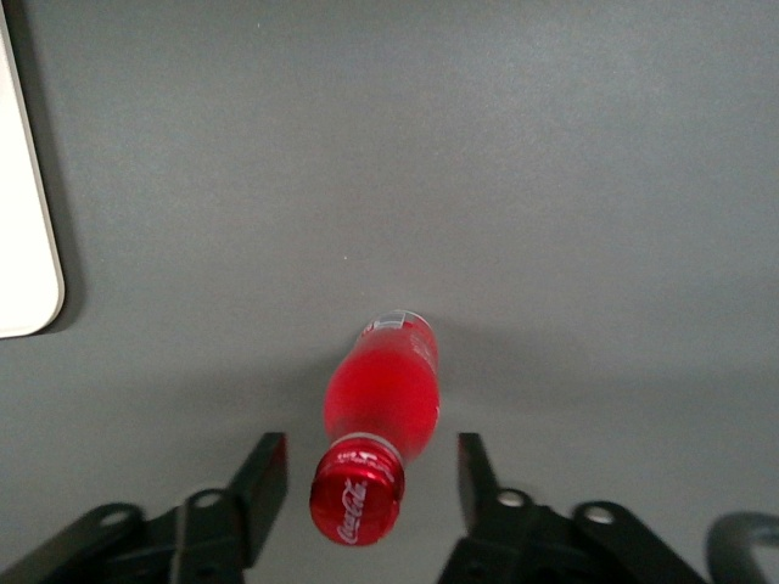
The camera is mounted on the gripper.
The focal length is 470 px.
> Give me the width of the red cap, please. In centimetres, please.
Edge to edge, the red cap spans 2.4 cm.
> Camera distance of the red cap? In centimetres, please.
From the viewpoint of this photo, the red cap is 12.5 cm away.
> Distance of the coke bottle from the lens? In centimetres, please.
The coke bottle has a depth from the camera of 17.3 cm.
